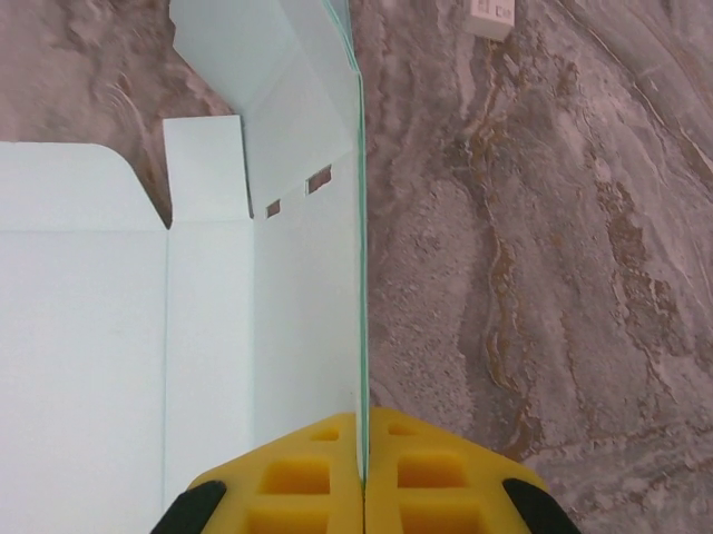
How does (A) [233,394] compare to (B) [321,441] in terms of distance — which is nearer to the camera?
(B) [321,441]

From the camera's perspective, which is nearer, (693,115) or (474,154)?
(474,154)

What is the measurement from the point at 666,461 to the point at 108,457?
0.301 metres

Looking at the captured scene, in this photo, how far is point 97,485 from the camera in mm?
178

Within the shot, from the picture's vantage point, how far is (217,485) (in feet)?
0.207

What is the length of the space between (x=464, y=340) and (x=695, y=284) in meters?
0.173

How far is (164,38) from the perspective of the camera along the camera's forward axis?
245 millimetres

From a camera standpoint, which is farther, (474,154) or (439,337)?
(474,154)

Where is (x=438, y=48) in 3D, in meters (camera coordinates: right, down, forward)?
(0.052, -0.143, 0.282)

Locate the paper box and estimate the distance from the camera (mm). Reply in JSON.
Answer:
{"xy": [101, 335], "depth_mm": 185}

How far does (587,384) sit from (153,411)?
23.5 cm

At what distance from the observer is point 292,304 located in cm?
14.8

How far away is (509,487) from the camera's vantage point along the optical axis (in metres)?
0.061

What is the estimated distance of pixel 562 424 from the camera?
0.815 ft

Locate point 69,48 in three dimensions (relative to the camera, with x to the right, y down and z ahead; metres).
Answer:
(-0.156, -0.119, 0.233)

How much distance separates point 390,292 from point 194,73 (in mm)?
166

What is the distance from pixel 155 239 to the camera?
19.3cm

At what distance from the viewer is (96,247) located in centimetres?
18.7
